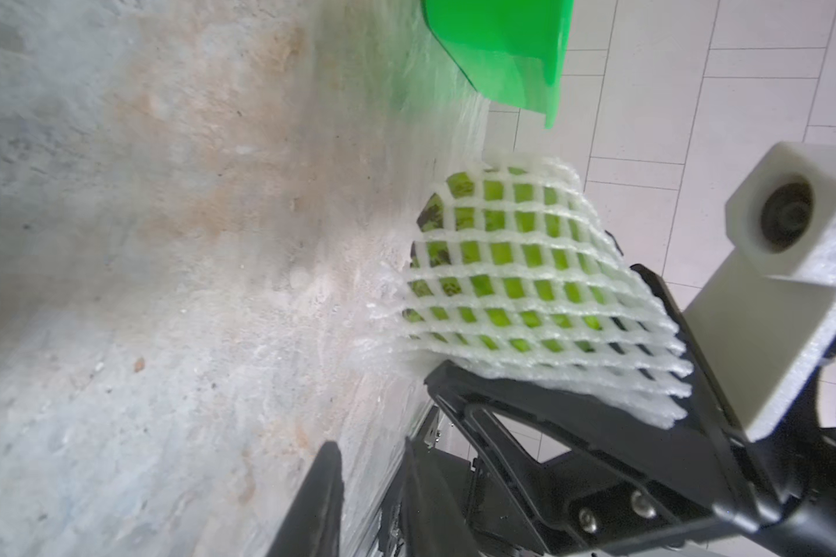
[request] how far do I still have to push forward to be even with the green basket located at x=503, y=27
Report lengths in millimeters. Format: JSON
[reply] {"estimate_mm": 214}
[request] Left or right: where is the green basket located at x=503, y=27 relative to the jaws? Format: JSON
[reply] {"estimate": "right"}
